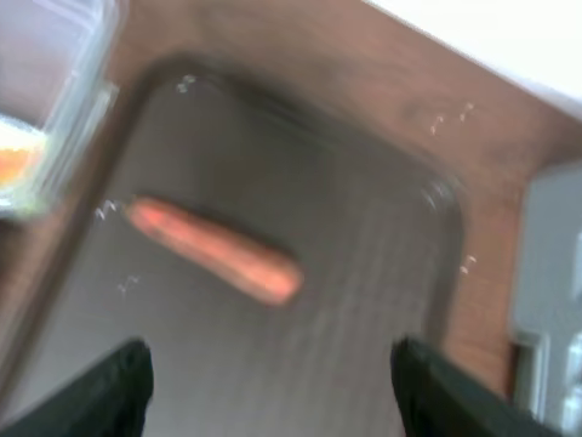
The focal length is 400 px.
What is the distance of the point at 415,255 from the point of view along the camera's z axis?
348 millimetres

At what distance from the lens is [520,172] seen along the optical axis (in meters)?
0.42

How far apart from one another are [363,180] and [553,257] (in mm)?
184

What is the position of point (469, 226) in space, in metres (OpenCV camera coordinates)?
(0.167, 0.007, 0.379)

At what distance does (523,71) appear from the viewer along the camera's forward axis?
0.43 metres

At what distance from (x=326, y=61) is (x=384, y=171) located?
0.365 feet

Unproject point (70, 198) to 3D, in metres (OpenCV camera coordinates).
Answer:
(-0.146, -0.013, 0.252)

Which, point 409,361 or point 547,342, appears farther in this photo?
point 547,342

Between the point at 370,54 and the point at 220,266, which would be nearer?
the point at 220,266

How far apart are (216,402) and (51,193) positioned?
0.17m

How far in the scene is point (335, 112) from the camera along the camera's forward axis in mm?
347

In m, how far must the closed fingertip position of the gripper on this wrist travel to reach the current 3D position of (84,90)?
0.18

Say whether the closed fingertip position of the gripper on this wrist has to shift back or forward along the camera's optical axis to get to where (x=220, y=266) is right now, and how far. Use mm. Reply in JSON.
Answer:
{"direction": "forward", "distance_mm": 185}

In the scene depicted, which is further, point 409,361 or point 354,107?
point 354,107

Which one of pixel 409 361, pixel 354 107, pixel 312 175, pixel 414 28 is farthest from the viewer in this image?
pixel 414 28

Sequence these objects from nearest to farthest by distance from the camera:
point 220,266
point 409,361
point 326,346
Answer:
point 409,361, point 220,266, point 326,346

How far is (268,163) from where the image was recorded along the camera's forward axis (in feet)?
1.02

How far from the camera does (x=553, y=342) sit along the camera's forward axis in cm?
33.0

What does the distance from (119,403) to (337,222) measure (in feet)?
0.86

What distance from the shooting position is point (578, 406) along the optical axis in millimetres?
304

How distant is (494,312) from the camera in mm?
372

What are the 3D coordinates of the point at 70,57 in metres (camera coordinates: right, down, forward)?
(-0.155, -0.113, 0.268)

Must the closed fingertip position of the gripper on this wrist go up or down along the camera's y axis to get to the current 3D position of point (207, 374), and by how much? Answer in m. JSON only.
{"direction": "down", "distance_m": 0.073}

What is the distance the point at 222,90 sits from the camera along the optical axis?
31.0 centimetres

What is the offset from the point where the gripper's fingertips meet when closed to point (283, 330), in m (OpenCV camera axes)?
(0.000, 0.049, 0.197)

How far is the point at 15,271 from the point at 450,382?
0.851ft

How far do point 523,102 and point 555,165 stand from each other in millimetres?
76
